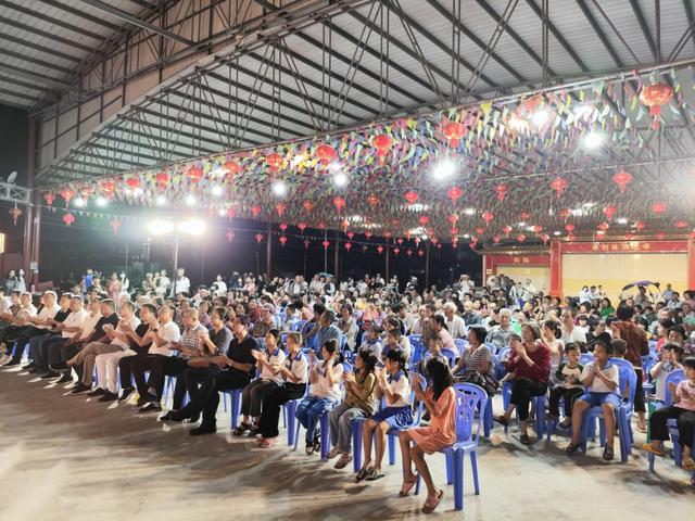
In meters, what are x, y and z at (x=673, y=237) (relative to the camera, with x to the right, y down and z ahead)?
(12.70, -0.91, 19.33)

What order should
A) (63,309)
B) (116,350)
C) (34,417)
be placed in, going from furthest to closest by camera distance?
1. (63,309)
2. (116,350)
3. (34,417)

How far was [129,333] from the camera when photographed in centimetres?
559

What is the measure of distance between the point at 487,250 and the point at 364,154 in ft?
58.1

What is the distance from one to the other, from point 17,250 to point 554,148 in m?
14.5

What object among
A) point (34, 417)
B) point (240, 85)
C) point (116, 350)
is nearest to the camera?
point (34, 417)

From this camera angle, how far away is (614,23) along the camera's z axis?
6410mm

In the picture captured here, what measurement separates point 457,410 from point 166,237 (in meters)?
16.8

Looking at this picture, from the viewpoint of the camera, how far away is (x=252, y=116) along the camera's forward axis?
1093 cm

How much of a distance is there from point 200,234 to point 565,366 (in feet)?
55.4

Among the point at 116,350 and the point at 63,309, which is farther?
the point at 63,309

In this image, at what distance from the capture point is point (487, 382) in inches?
178

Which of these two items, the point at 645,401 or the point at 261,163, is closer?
the point at 645,401

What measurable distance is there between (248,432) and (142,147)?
10861mm

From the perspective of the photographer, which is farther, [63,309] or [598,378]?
[63,309]

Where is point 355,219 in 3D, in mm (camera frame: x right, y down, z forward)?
(314, -1570, 19141)

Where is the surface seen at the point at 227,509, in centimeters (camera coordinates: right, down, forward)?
(-75, 156, 312)

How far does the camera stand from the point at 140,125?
11062mm

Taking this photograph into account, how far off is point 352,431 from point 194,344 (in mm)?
2240

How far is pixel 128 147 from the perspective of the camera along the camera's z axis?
13.5 meters

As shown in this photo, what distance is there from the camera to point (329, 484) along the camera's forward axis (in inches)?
138

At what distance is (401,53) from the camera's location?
809 cm

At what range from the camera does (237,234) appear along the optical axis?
20391mm
